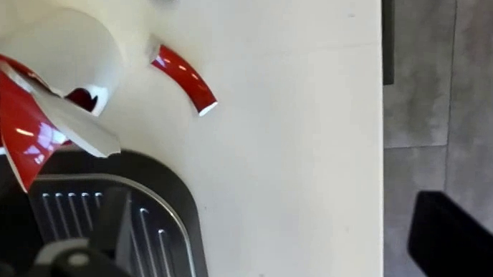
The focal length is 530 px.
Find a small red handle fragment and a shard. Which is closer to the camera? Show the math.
Small red handle fragment: at (185, 79), depth ≈ 35.7 cm
Shard: at (29, 132), depth ≈ 30.7 cm
Comparison: 30.7 < 35.7
Closer: shard
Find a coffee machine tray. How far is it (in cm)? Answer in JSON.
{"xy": [166, 237], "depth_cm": 38.6}
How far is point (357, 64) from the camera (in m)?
0.331
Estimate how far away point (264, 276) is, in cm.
43.4
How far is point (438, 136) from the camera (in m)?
1.211
